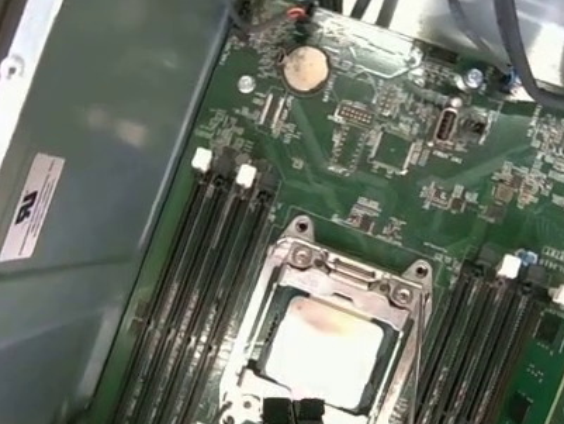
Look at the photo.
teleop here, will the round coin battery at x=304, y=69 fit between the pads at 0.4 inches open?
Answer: no
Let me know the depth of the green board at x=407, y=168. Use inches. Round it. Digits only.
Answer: 10
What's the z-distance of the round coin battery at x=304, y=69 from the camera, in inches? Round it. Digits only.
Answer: 10
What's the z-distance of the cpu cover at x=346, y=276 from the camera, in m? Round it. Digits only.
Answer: 0.24
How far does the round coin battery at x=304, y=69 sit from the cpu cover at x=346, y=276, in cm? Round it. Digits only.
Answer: 9
